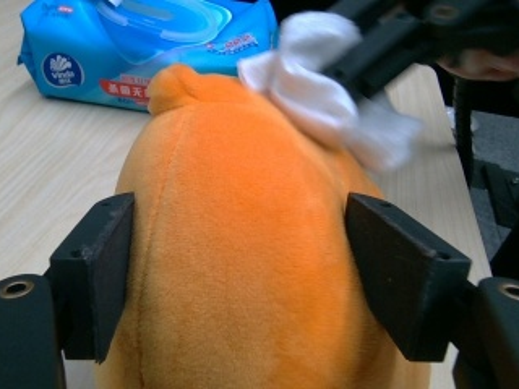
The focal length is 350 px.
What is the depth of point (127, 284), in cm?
8.6
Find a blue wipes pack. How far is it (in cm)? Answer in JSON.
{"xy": [101, 44], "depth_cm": 25.7}
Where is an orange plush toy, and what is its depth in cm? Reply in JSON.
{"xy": [248, 316], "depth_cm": 7.9}
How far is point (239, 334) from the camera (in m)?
0.078
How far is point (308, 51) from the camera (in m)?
0.128
